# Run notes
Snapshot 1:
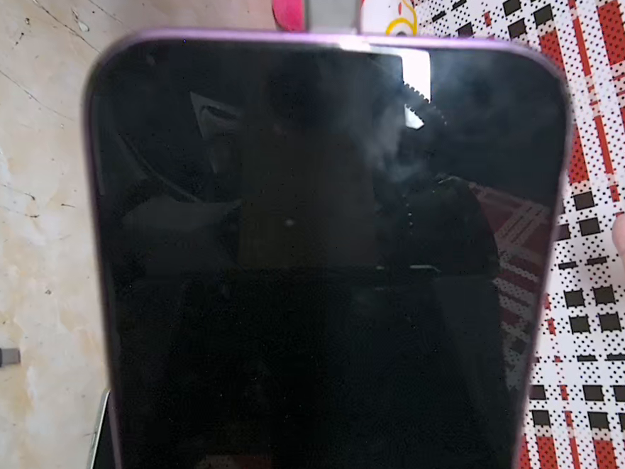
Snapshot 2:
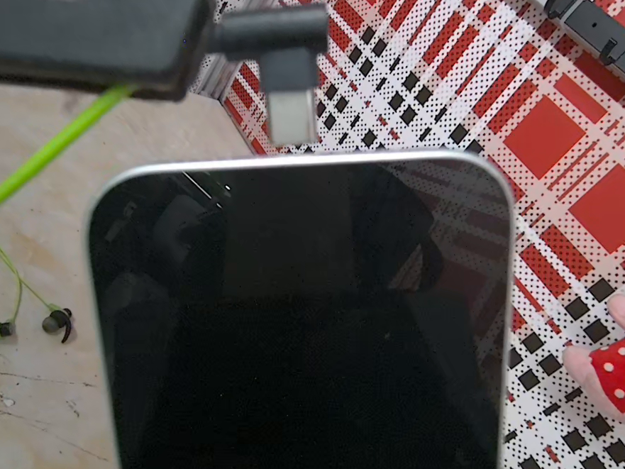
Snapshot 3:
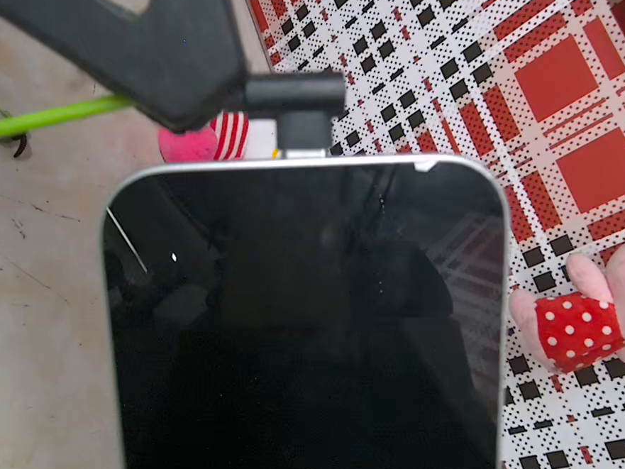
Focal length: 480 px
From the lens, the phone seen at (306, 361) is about eight centimetres away.
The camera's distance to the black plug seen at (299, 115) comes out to eight centimetres.
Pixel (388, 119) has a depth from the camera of seventy centimetres.
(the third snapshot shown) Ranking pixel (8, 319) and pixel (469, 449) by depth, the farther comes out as pixel (8, 319).
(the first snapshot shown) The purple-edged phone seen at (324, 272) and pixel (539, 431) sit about sixty-seven centimetres from each other.
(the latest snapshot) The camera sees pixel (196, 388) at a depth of eight centimetres.
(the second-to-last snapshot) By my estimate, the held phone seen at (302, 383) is eight centimetres from the camera.
